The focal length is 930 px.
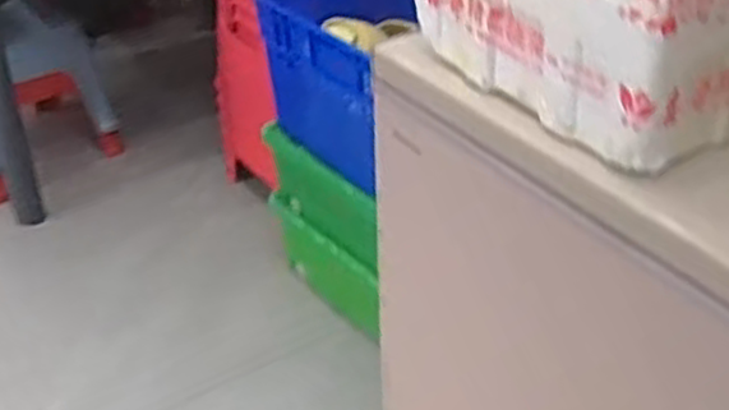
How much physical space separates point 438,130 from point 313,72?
0.641 metres

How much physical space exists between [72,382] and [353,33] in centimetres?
87.3

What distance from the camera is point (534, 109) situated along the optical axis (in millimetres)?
1077

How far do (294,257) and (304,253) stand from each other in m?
0.059

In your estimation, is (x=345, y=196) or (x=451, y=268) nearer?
(x=451, y=268)

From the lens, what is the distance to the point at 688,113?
0.961 metres

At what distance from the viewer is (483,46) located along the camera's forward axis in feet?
3.694

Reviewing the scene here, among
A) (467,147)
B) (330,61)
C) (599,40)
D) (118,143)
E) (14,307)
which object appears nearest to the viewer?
(599,40)

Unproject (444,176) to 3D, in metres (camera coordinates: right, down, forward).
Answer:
(0.109, -0.038, 1.256)

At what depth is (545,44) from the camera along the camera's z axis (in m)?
1.031

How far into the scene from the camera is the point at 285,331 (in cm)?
212.2

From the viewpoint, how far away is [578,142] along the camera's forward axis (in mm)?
1027

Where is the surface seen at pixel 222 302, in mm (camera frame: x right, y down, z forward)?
(-313, 217, 2154)

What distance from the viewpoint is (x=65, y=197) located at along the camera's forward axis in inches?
97.21

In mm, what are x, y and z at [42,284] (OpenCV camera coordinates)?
(-701, 174, 2169)

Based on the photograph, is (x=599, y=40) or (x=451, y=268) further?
(x=451, y=268)

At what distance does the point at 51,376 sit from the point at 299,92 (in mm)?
735

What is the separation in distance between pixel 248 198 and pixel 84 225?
38.7cm

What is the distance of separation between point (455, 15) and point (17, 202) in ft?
5.032

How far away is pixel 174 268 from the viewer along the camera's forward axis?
7.256 ft

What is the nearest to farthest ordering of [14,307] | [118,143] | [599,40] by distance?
1. [599,40]
2. [14,307]
3. [118,143]

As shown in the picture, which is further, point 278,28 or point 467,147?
point 278,28

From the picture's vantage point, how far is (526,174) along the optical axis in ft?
3.680
